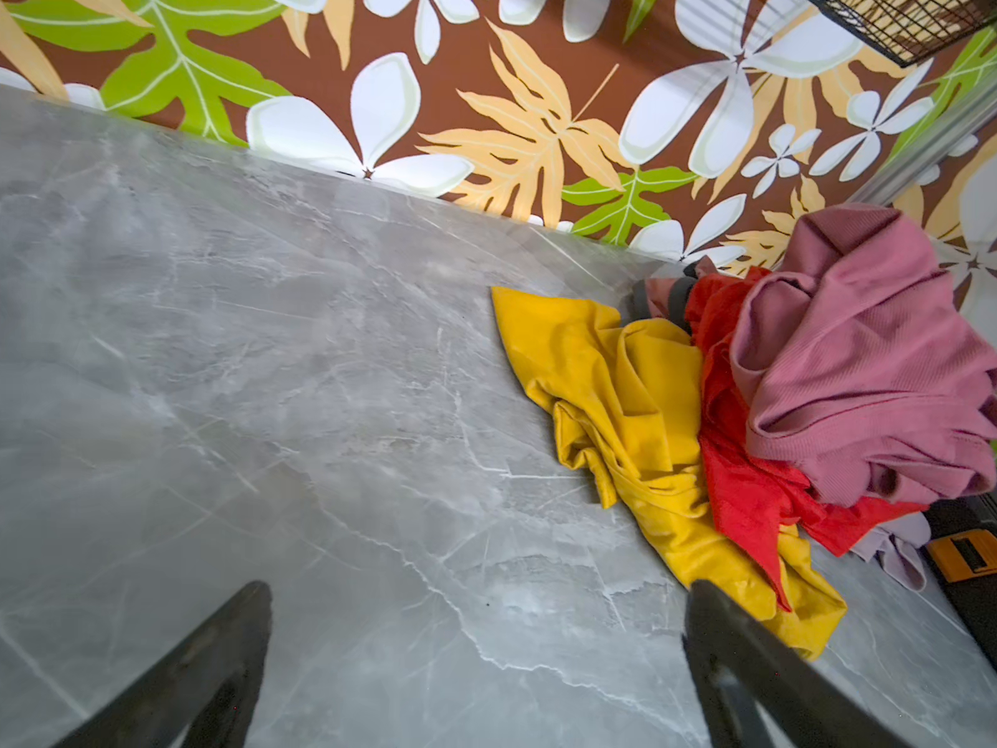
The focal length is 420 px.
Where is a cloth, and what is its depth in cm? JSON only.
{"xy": [868, 378], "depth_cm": 26.1}
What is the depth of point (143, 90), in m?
0.361
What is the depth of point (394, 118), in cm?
42.1
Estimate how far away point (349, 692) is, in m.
0.194
